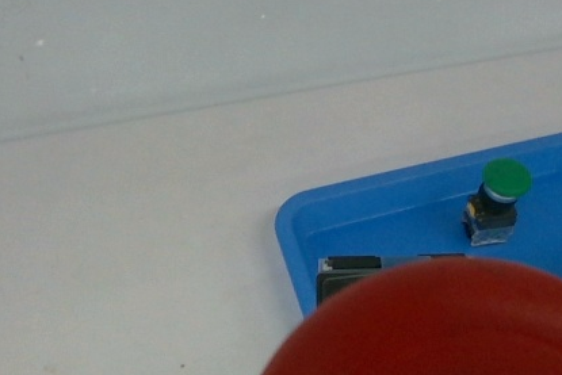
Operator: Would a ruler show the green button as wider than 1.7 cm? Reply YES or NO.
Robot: YES
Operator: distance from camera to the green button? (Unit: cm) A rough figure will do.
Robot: 42 cm
